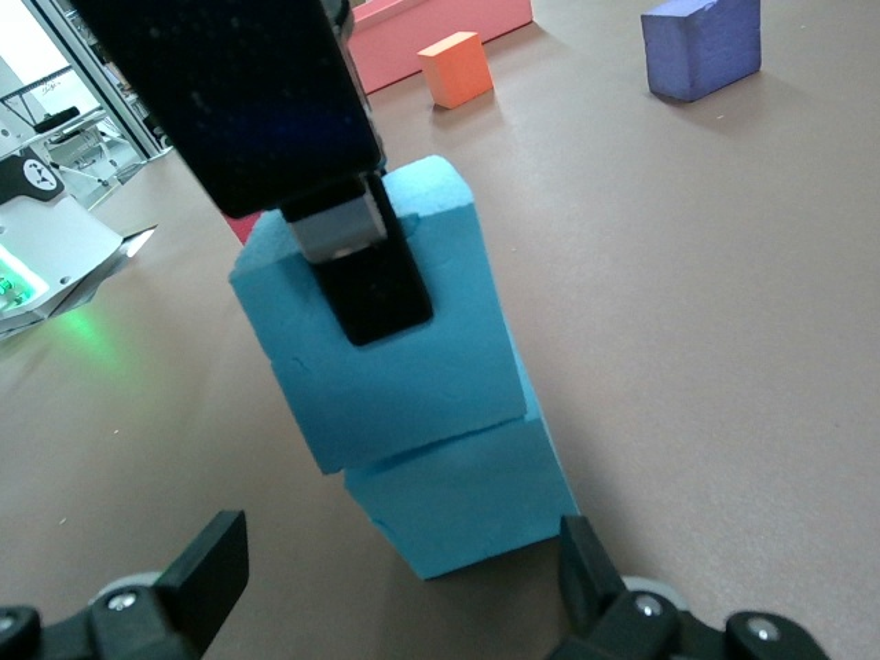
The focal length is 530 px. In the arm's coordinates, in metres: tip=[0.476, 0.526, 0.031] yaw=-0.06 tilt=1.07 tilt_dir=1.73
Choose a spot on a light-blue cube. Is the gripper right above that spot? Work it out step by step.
Light-blue cube: at (457, 502)
Spot straight below the gripper: (436, 562)
Offset right in the picture: about 0.015 m
Offset up in the picture: about 0.006 m
Picture right, in the arm's axes = (cos(yaw), sin(yaw)) = (cos(-0.06), sin(-0.06)) = (0.998, -0.060)
Picture up, in the arm's axes = (-sin(yaw), cos(yaw)) = (0.060, 0.998)
Move = offset right * picture right + offset up * picture up = 0.015 * (0.998, -0.060) + 0.006 * (0.060, 0.998) = (0.015, 0.005) m
Target = tip + move = (0.476, 0.526) + (0.015, 0.005) = (0.491, 0.531) m
Length of the move = sqrt(0.015^2 + 0.005^2) = 0.016 m
Lined up (within 0.02 m)? 0.016 < 0.02, so yes
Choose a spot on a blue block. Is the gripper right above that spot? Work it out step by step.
Blue block: at (701, 41)
Spot straight below the gripper: (436, 562)
Offset right in the picture: about 0.213 m
Offset up in the picture: about 0.325 m
Picture right, in the arm's axes = (cos(yaw), sin(yaw)) = (cos(-0.06), sin(-0.06)) = (0.998, -0.060)
Picture up, in the arm's axes = (-sin(yaw), cos(yaw)) = (0.060, 0.998)
Move = offset right * picture right + offset up * picture up = 0.213 * (0.998, -0.060) + 0.325 * (0.060, 0.998) = (0.232, 0.312) m
Target = tip + move = (0.476, 0.526) + (0.232, 0.312) = (0.708, 0.838) m
Length of the move = sqrt(0.232^2 + 0.312^2) = 0.389 m
Lined up (within 0.02 m)? 0.389 >= 0.02, so no
